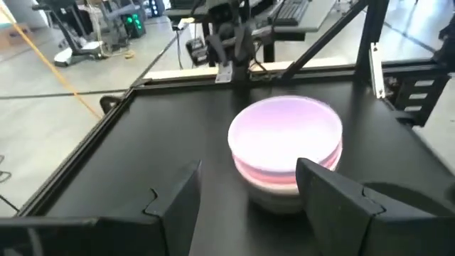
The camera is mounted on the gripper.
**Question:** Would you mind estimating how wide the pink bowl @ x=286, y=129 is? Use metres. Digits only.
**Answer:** 0.147

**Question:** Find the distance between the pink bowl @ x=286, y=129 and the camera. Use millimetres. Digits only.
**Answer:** 363

